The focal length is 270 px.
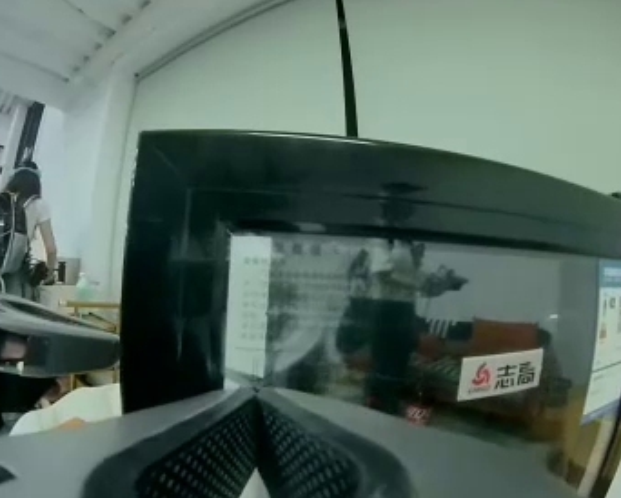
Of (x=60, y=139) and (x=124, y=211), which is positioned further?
(x=60, y=139)

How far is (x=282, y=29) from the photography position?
1.23 m

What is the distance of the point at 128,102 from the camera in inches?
65.32

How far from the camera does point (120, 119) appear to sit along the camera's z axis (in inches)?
64.13

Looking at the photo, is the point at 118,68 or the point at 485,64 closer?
the point at 485,64

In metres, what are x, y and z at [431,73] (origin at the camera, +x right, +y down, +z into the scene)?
(0.511, -0.701, 0.986)

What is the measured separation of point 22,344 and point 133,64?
94.15 inches

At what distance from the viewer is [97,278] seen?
5.175 feet

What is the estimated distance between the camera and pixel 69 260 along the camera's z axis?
1.53 m

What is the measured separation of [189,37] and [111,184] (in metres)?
1.18

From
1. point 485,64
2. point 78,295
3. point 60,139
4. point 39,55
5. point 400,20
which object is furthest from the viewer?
point 60,139

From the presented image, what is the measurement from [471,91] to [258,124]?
3.067 ft

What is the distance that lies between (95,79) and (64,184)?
970mm

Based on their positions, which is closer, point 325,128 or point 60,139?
point 325,128

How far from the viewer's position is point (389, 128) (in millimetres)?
1050

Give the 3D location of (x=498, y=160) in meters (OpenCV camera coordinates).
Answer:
(0.679, -0.307, 0.889)

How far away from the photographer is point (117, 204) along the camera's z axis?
5.473 feet

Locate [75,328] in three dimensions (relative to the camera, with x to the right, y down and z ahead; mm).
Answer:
(-138, 49, 124)

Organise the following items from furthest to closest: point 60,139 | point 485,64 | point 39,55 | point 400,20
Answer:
point 60,139 → point 39,55 → point 400,20 → point 485,64

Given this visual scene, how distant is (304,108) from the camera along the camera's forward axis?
1.17m

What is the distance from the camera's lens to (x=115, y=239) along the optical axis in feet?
5.44

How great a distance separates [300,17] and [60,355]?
1.68 metres

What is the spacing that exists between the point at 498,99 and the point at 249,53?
122.8 cm
